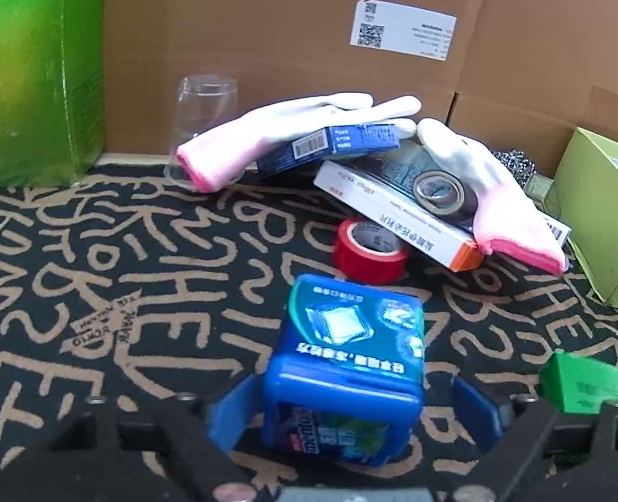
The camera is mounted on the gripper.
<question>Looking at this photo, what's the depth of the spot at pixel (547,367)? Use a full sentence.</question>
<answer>From the lens, the spot at pixel (547,367) is about 188 mm away.</answer>
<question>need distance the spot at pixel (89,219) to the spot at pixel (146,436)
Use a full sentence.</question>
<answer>As the crow flies, the spot at pixel (89,219) to the spot at pixel (146,436) is 213 mm.</answer>
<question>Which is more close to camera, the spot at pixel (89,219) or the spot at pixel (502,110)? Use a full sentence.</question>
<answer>Out of the spot at pixel (89,219) and the spot at pixel (502,110), closest to the camera is the spot at pixel (89,219).</answer>
